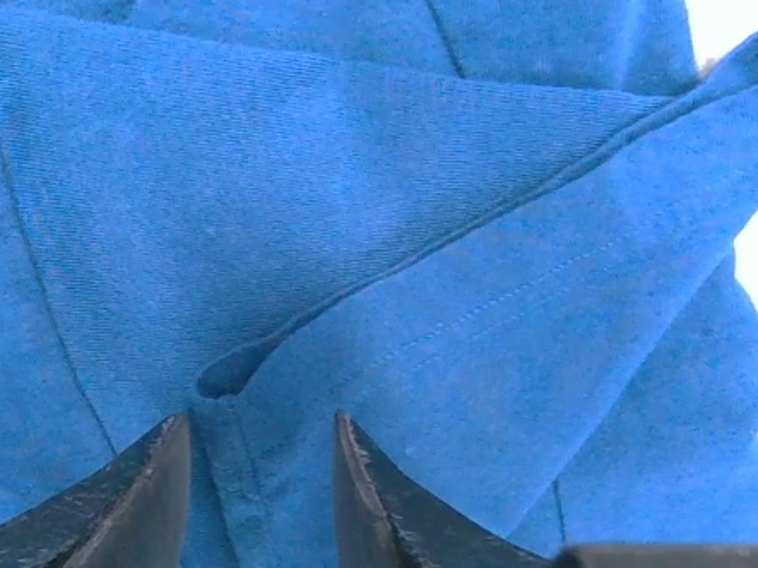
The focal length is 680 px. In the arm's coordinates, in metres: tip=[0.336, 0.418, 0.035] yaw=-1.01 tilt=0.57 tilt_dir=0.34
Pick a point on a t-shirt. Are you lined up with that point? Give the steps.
T-shirt: at (60, 194)
Spot straight below the gripper: (254, 414)
Gap right in the image: about -0.039 m
Gap up in the image: about 0.051 m
Image right, in the arm's axes = (cos(yaw), sin(yaw)) = (cos(-1.01), sin(-1.01)) = (0.532, -0.847)
Image up, in the arm's axes = (-sin(yaw), cos(yaw)) = (0.847, 0.532)
Move = gap right * image right + gap up * image up = -0.039 * (0.532, -0.847) + 0.051 * (0.847, 0.532) = (0.022, 0.060) m
New position = tip + move = (0.336, 0.418) + (0.022, 0.060) = (0.358, 0.478) m
Distance to move = sqrt(0.022^2 + 0.060^2) = 0.064 m
Lined up (within 0.02 m)? 0.064 >= 0.02, so no
